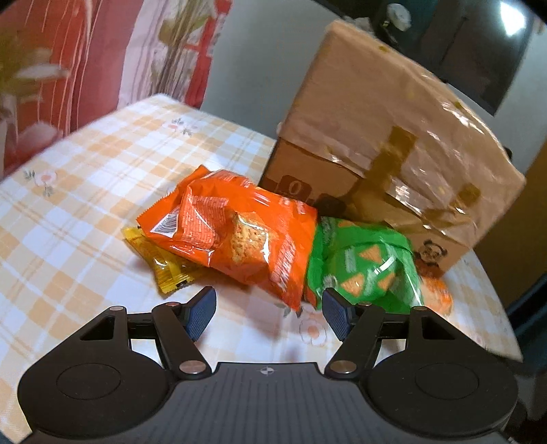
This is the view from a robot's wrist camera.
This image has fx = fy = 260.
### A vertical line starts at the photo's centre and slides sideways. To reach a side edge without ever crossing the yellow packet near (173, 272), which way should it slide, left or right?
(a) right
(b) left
a

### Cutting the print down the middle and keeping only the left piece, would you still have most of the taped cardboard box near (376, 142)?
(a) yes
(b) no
b

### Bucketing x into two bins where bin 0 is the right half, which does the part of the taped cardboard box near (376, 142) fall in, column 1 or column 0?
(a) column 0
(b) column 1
a

